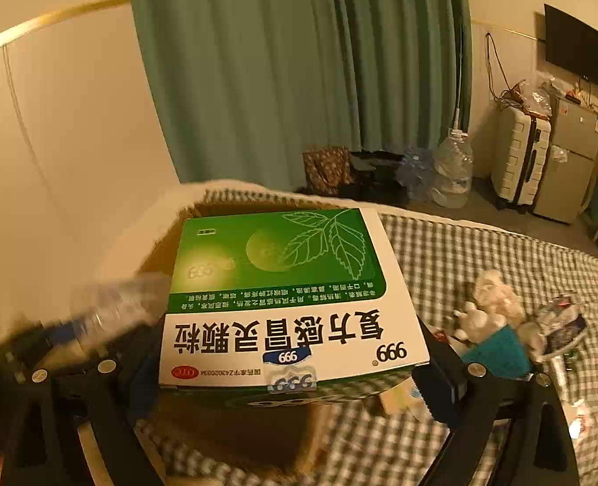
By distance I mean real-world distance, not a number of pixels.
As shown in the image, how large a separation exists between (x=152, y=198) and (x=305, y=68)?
1106 millimetres

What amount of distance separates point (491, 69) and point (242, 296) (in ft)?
6.542

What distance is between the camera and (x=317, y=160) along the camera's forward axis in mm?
1573

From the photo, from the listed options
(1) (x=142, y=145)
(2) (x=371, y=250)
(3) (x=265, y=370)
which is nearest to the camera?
(3) (x=265, y=370)

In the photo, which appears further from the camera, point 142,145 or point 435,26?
point 435,26

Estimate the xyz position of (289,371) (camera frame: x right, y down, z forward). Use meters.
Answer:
(-0.003, 0.039, 0.076)

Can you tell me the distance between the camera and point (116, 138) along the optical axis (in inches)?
18.21

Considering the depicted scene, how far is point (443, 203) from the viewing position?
139.9 cm

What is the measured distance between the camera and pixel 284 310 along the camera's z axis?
9.0cm

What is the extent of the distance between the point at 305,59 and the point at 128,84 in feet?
3.510

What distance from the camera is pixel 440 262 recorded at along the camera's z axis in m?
0.389

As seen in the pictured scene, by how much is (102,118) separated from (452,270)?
2.350ft

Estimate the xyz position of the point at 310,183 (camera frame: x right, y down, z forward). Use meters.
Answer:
(0.066, -0.350, 1.582)

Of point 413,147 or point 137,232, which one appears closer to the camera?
point 137,232

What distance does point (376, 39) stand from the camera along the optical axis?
56.02 inches

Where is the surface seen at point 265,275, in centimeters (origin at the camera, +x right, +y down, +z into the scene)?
(-1.2, 1.2, 9.8)

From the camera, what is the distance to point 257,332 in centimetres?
8.4

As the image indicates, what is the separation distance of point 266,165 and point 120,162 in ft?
2.185

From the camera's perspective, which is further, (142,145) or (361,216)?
(142,145)

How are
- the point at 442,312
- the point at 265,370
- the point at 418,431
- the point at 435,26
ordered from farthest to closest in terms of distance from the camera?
the point at 435,26 → the point at 442,312 → the point at 418,431 → the point at 265,370

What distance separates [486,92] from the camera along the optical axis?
126.5 centimetres

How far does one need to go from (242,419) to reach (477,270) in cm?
39.1

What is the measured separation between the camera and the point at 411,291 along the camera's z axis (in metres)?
0.362
